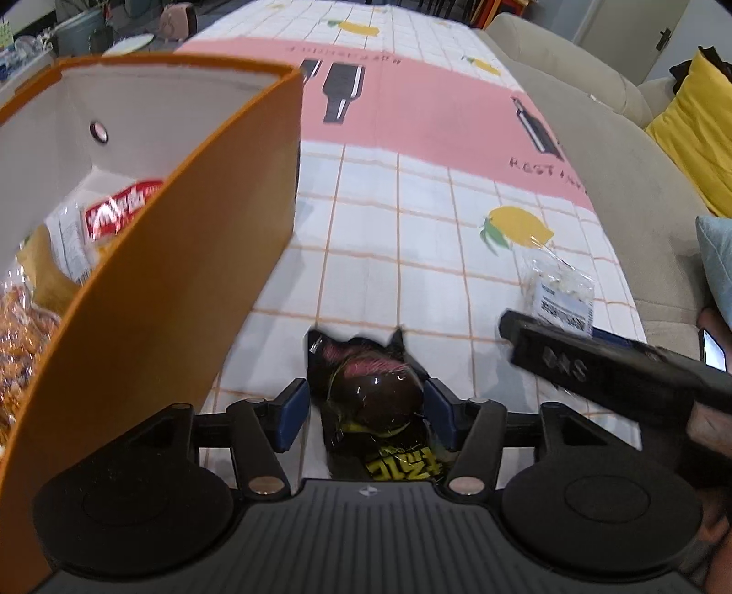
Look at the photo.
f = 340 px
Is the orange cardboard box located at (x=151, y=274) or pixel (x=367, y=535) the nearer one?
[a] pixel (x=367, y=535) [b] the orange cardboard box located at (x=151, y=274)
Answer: a
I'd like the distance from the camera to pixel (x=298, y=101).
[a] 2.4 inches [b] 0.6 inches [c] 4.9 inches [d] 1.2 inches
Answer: c
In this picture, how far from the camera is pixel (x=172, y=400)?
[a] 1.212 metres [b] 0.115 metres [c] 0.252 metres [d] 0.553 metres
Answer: b
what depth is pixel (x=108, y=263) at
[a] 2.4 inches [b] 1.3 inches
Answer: a
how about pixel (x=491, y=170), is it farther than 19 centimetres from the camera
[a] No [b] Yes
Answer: b
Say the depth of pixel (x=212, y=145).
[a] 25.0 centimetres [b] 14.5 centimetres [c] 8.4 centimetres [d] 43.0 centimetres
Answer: c
